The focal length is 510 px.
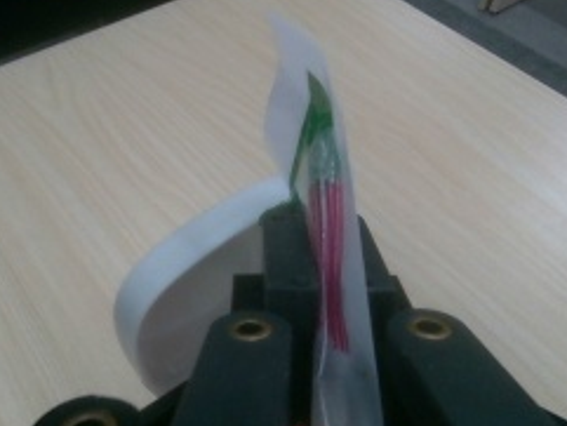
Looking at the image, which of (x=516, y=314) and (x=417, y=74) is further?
(x=417, y=74)

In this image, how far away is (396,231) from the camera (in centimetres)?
35.5

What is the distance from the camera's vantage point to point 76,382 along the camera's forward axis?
0.916 feet

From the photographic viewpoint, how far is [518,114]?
435 millimetres

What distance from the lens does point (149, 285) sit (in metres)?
0.125

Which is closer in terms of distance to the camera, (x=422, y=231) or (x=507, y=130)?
(x=422, y=231)

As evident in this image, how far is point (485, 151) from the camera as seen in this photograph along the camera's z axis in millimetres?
405

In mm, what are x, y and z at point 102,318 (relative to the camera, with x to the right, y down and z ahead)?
(-109, 64, 302)

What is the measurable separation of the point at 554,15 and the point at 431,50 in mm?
1470

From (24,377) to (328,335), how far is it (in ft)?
0.858

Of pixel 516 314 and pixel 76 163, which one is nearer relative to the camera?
pixel 516 314

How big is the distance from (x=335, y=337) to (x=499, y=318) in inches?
10.95

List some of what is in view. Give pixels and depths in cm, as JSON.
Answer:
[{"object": "sachet", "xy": [325, 222], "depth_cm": 8.5}, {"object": "white cup", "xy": [175, 281], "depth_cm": 12.5}]

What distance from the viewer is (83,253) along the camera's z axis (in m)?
0.328

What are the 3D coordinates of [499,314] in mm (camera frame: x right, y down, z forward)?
(134, 63, 323)

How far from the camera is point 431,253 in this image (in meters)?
0.347

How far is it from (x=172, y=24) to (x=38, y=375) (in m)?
0.336

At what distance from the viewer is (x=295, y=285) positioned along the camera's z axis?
8.0cm
